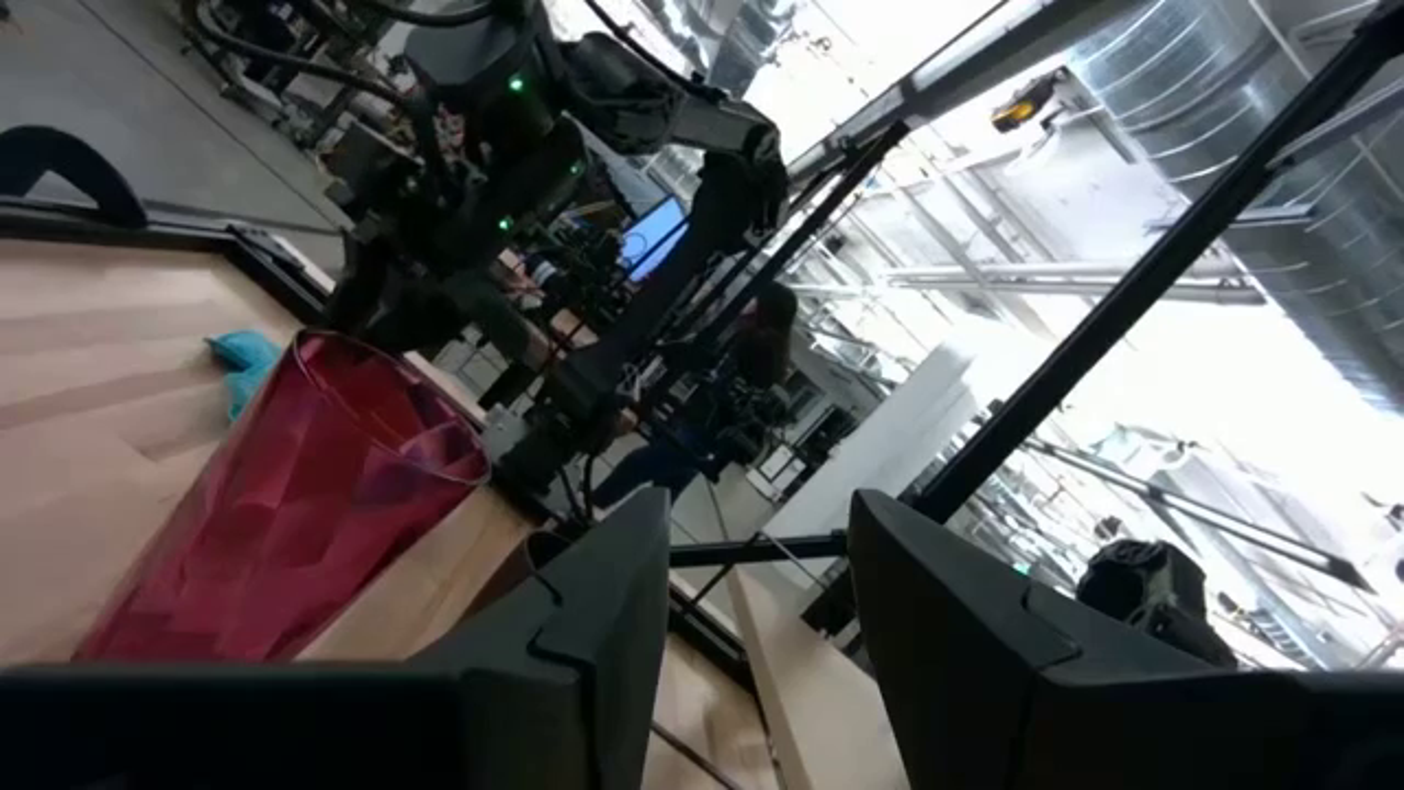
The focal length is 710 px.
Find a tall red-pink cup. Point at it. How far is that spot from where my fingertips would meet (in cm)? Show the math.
Where the fingertips would meet: pixel (772, 525), depth ≈ 11.0 cm
Tall red-pink cup: pixel (288, 505), depth ≈ 24.5 cm
Forward = object depth − fingertip depth = 24.5 − 11.0 = 13.5 cm
Right of the fingertips ≈ -15.6 cm
Down from the fingertips ≈ 1.7 cm
Total distance = √(forward² + right² + down²) = √(13.5² + (-15.6)² + 1.7²) = 20.7 cm
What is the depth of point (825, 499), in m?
4.535
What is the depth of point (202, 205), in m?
3.076
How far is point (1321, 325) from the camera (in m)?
2.422
